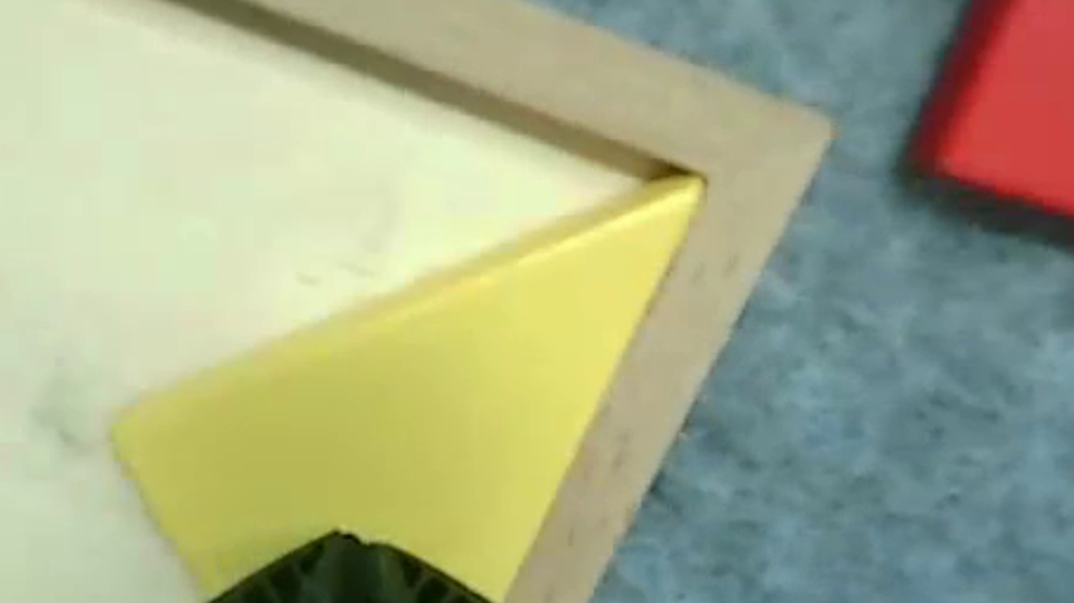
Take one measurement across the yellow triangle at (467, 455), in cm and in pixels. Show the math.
Physical size ≈ 3.4 cm
Edges: (400, 294), (515, 569)
Size in pixels = √((515 - 400)² + (569 - 294)²) = 298 px
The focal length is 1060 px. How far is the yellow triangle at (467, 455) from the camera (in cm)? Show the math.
Distance from the camera = focal length · physical size / size in pixels = 1060 · 3.4 / 298 = 12.1 cm
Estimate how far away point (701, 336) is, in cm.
11.1
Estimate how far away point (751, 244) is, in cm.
10.8
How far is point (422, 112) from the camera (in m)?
0.109
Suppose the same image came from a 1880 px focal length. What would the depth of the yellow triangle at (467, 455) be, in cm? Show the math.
Distance from the camera = focal length · physical size / size in pixels = 1880 · 3.4 / 298 = 21.4 cm
